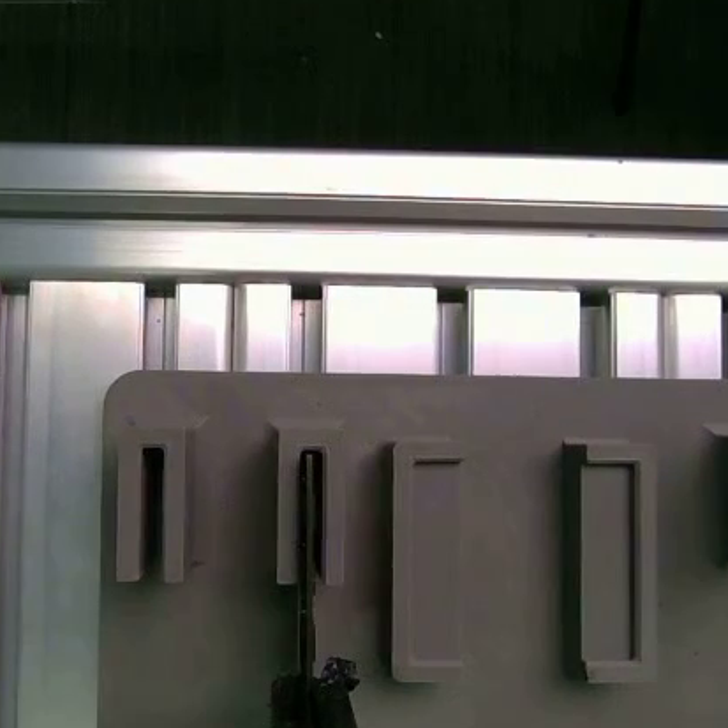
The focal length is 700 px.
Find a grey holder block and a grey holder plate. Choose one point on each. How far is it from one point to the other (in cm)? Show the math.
Grey holder block: at (609, 476), depth ≈ 17.3 cm
Grey holder plate: at (538, 600), depth ≈ 18.0 cm
Gap across the image ≈ 3.6 cm
Depth gap = 18.0 - 17.3 = 0.7 cm
Straight-line distance = √(gap across the image² + depth gap²) = √(3.6² + 0.7²) = 3.7 cm
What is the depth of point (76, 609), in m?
0.183
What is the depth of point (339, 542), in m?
0.159
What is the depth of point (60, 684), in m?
0.183
